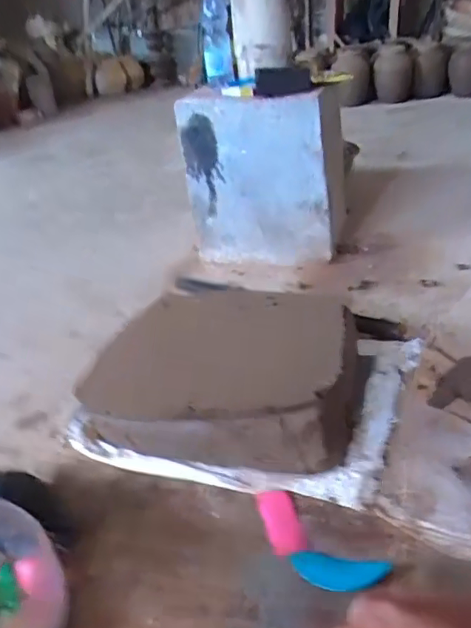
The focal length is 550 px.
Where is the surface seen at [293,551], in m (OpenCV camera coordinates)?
(0.075, 0.306, 0.698)

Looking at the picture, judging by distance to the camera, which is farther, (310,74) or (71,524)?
(310,74)

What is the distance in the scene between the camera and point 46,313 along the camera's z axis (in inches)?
52.77

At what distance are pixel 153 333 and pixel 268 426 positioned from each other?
13.16 inches

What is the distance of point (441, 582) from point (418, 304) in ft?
2.434

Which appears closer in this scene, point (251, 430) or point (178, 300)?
point (251, 430)

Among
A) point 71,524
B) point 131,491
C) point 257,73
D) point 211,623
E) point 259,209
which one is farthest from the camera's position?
point 259,209

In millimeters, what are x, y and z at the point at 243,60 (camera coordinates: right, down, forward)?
(19, -588, 1310)

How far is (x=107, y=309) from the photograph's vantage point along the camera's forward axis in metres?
1.373

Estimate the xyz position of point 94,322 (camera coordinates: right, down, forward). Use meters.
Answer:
(-0.343, 0.020, 1.350)

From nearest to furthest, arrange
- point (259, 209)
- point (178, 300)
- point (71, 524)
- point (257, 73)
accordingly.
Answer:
point (71, 524) < point (178, 300) < point (257, 73) < point (259, 209)

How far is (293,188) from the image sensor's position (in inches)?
53.66

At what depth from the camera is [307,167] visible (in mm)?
1333

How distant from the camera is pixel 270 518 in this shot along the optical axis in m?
0.748

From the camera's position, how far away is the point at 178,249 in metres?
1.761

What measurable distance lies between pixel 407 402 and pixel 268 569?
1.326 ft

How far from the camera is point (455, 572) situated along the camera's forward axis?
2.082ft

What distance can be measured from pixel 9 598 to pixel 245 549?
29.7 centimetres

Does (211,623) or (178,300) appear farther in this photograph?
(178,300)

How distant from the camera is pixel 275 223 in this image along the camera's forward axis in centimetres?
142.0

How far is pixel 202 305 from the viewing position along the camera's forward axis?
1.083 metres

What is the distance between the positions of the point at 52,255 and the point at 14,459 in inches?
44.77

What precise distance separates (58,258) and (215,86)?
886 mm
